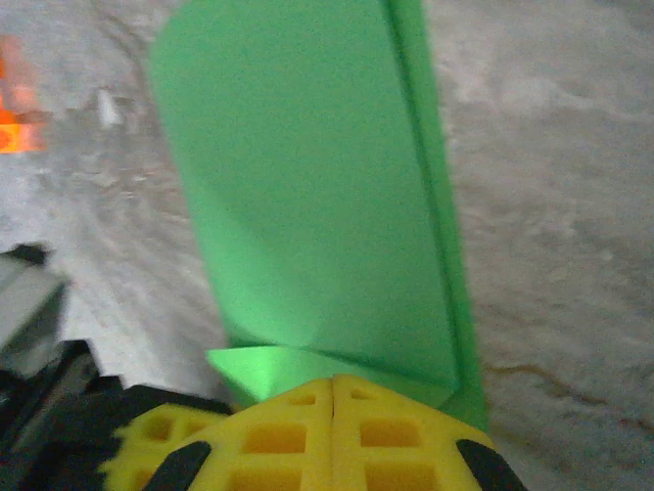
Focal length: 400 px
the paper at (307, 184) distance to camera - 105 millimetres
depth to the point at (136, 278) - 211 millimetres
closest between the point at (197, 393) and the point at (479, 279) - the point at (479, 279)
